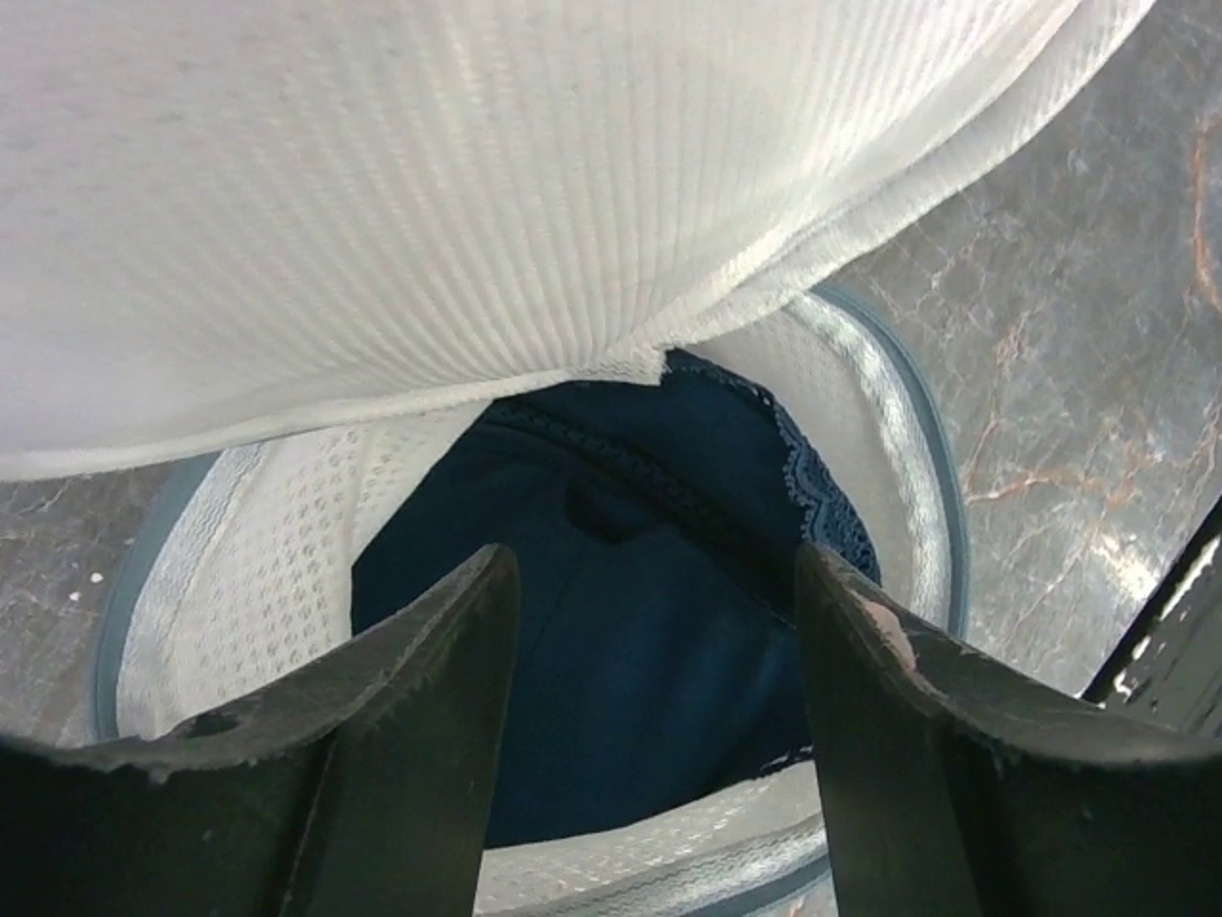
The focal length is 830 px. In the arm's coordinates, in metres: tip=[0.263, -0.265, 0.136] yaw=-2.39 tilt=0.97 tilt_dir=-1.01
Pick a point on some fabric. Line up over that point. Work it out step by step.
Fabric: pixel (653, 491)
Going straight down, the gripper lands at: (592, 551)
Offset right in the picture ≈ 0.015 m
Offset up in the picture ≈ 0.015 m
Picture right, in the arm's axes = (cos(yaw), sin(yaw)) = (cos(-2.39), sin(-2.39)) = (-0.731, -0.683)
Picture up, in the arm's axes = (-sin(yaw), cos(yaw)) = (0.683, -0.731)
Move = offset right × picture right + offset up × picture up = 0.015 × (-0.731, -0.683) + 0.015 × (0.683, -0.731) = (-0.001, -0.021) m
Target = tip + move = (0.263, -0.265) + (-0.001, -0.021) = (0.262, -0.286) m
Length of the move = √((-0.001)² + (-0.021)²) = 0.021 m
Lined up to begin with (within 0.02 m)? 0.021 ≥ 0.02, so no
